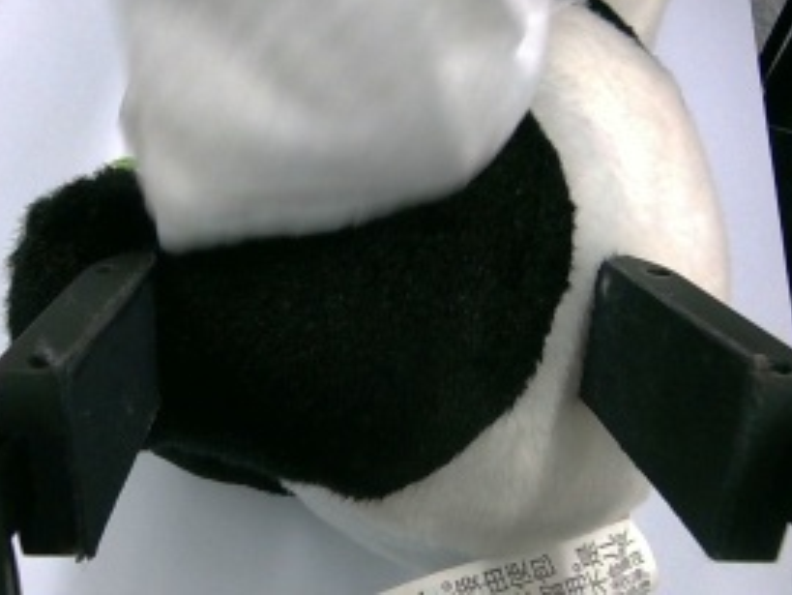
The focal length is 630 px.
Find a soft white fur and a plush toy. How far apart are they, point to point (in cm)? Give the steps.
Soft white fur: at (541, 483), depth ~ 11.7 cm
Plush toy: at (407, 126), depth ~ 10.1 cm
Difference across the image ~ 6.9 cm
Depth difference = 11.7 - 10.1 = 1.6 cm
Total distance = sqrt(difference across the image**2 + depth difference**2) = sqrt(6.9**2 + 1.6**2) = 7.1 cm
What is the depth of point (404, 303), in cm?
10.9
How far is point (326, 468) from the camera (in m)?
0.114
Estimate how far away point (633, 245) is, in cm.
9.9
